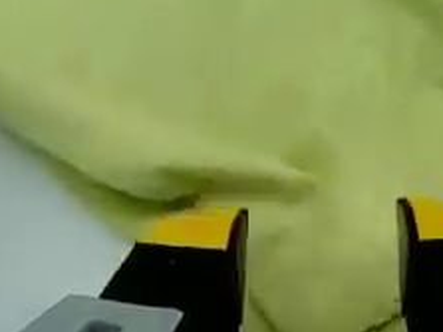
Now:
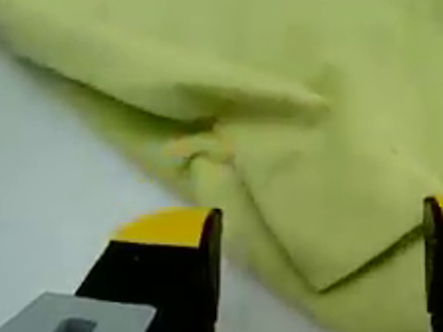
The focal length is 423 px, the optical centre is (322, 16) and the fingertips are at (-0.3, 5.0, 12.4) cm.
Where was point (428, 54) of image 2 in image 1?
[415, 115]
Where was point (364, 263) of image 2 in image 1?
out of view
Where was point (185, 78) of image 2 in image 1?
[162, 156]
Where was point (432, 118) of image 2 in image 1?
[420, 187]
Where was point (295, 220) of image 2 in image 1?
[284, 296]
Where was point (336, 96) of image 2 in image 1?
[322, 171]
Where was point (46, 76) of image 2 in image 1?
[19, 143]
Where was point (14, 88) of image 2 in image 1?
out of view
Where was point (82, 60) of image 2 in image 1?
[54, 129]
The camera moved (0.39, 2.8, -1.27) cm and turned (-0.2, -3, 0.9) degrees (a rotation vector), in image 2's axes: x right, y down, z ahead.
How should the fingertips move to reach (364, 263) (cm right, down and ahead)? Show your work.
Same point in image 1: out of view, so can't triangulate
Depth by eye ≈ 13.8 cm
Right of the camera ≈ 1.6 cm
Down from the camera ≈ 9.2 cm
Offset = (right, down, depth) - fingertips = (1.6, 9.2, 13.8) - (-0.3, 5.0, 12.4) = (1.9, 4.2, 1.4) cm
Would closing now pinch that exact spot? no
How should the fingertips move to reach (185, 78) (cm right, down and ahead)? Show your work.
Same point in image 1: (162, 156)
Lens distortion: too large to triangulate
Depth by eye ≈ 16.5 cm
Right of the camera ≈ -5.6 cm
Down from the camera ≈ 2.5 cm
Offset = (right, down, depth) - fingertips = (-5.6, 2.5, 16.5) - (-0.3, 5.0, 12.4) = (-5.3, -2.5, 4.1) cm
Would closing now pinch that exact spot? no
